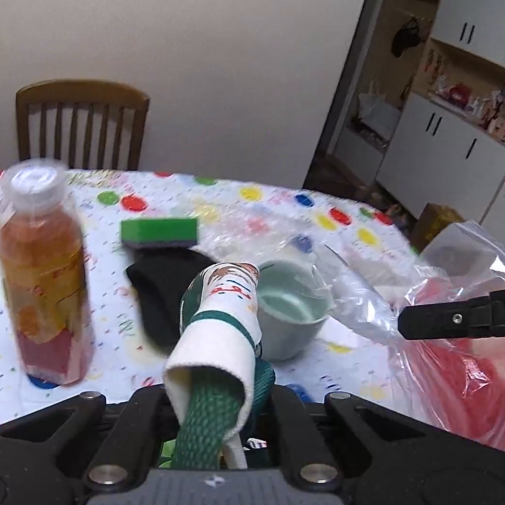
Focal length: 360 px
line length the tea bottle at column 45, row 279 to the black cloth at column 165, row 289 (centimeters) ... 14.0
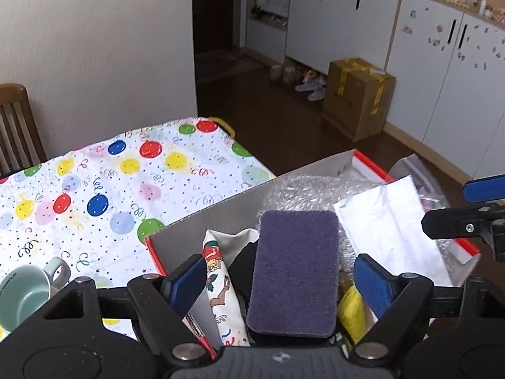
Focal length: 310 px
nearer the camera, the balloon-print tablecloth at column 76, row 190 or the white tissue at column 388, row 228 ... white tissue
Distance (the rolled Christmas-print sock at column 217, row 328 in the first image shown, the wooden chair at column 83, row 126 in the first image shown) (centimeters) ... 117.9
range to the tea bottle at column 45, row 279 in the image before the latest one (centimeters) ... 21.0
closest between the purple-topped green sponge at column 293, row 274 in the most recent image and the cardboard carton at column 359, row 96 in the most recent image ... purple-topped green sponge
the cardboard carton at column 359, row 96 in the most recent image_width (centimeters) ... 41.4
